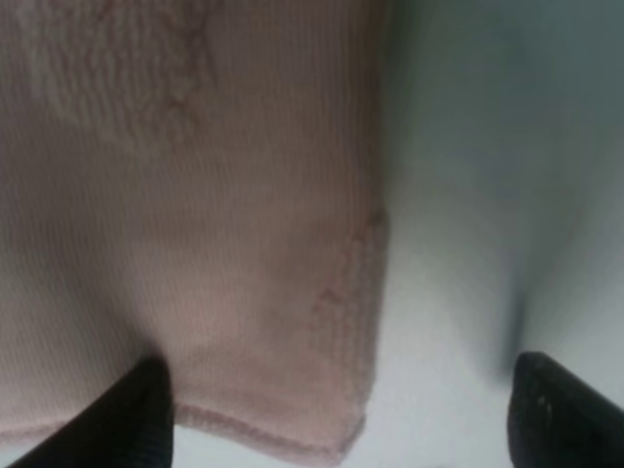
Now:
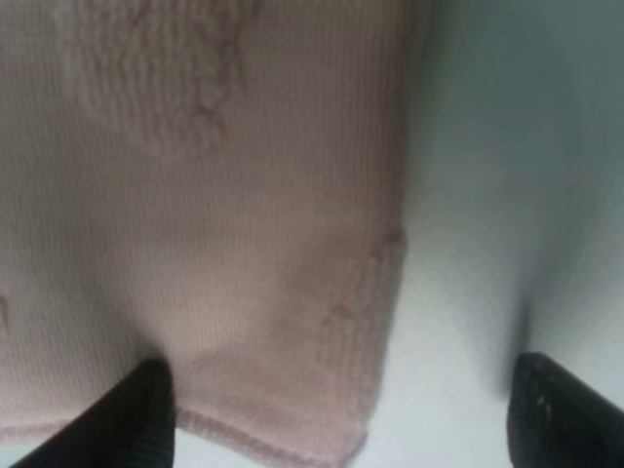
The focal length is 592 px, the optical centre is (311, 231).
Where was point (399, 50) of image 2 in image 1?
[361, 23]
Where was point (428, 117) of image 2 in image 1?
[392, 92]
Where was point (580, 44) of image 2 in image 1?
[540, 17]
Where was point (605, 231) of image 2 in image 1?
[569, 205]
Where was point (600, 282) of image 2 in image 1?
[564, 255]
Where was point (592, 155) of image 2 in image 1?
[554, 129]
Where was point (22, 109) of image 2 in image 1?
out of view
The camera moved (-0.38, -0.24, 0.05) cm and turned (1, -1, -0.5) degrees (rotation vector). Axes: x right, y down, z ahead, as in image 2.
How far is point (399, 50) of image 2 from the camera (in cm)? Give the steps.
In image 1: (361, 23)
Lens distortion: small
Without the rotation = (361, 23) rotated by (-1, 1, 0.5) degrees = (373, 35)
Parallax in x = 373 − 399 = -26 px
Pixels from centre = 373 − 311 = 62 px
Depth = (focal length × move right − pixels from centre × move ahead) / parallax = (592 × (-0.38) − 62 × 0.05) / (-26) = (-224.96 − 3.1) / (-26) = -228.06 / (-26) = 8.8 cm
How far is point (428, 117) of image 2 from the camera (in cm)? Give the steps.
In image 1: (392, 92)
Lens distortion: small
Without the rotation = (392, 92) rotated by (-1, 1, 0.5) degrees = (403, 103)
Parallax in x = 403 − 428 = -25 px
Pixels from centre = 403 − 311 = 92 px
Depth = (focal length × move right − pixels from centre × move ahead) / parallax = (592 × (-0.38) − 92 × 0.05) / (-25) = (-224.96 − 4.6) / (-25) = -229.56 / (-25) = 9.2 cm
